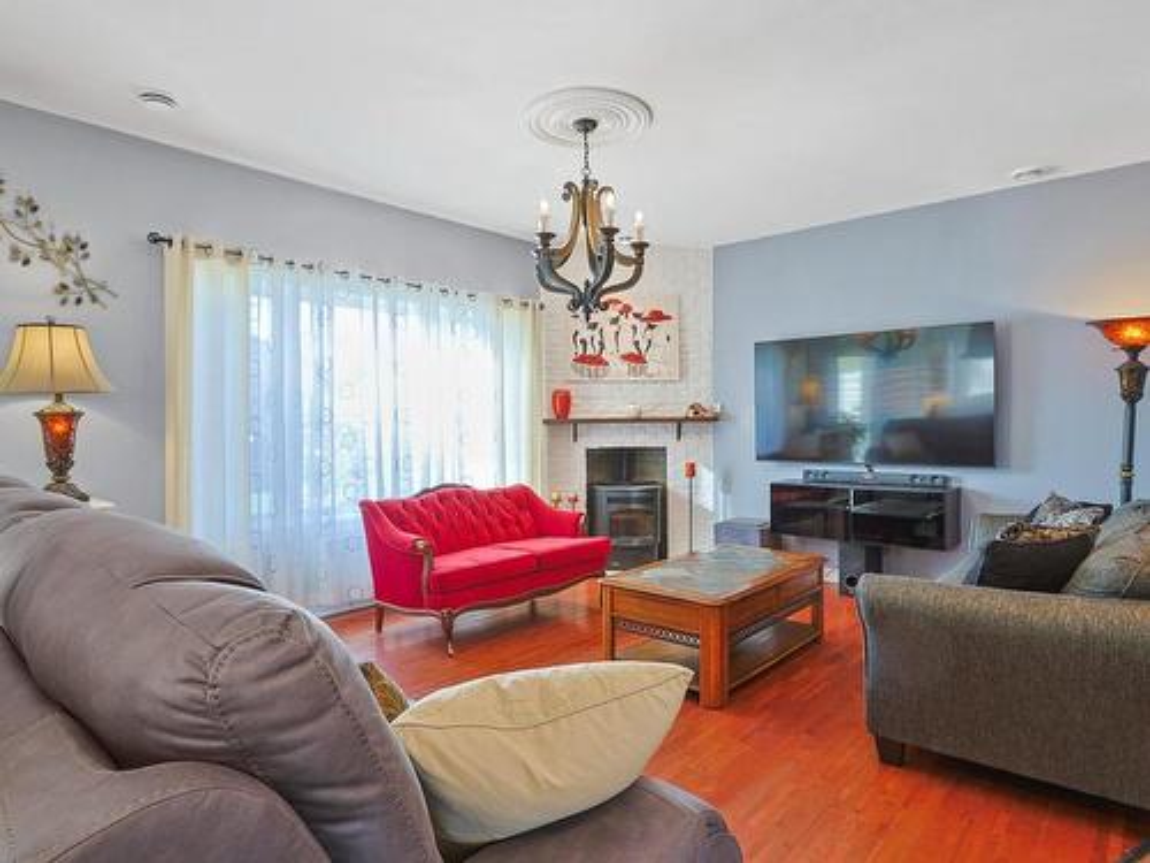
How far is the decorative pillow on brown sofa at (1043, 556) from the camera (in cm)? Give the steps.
Endpoints: (981, 555), (1087, 555)
Real size ≈ 33.7 cm
Size in pixels = 1087 - 981 = 106 px
Focal length ≈ 700 px
Distance from the camera = focal length * real size / size in pixels = 700 * 33.7 / 106 = 222.5 cm
